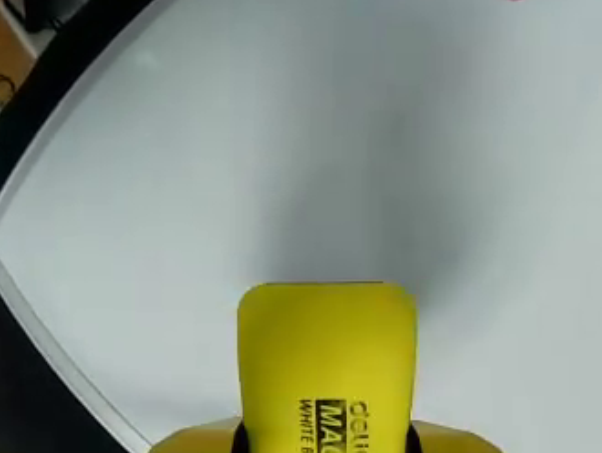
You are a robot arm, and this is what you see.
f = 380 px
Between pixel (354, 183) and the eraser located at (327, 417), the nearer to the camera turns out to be the eraser located at (327, 417).
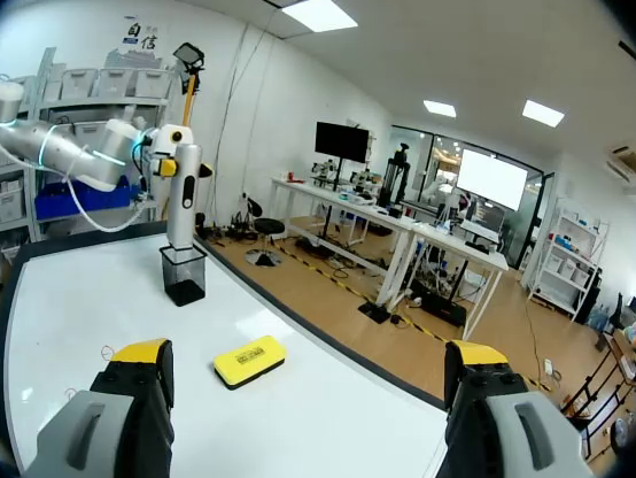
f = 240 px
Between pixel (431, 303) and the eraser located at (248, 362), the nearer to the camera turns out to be the eraser located at (248, 362).
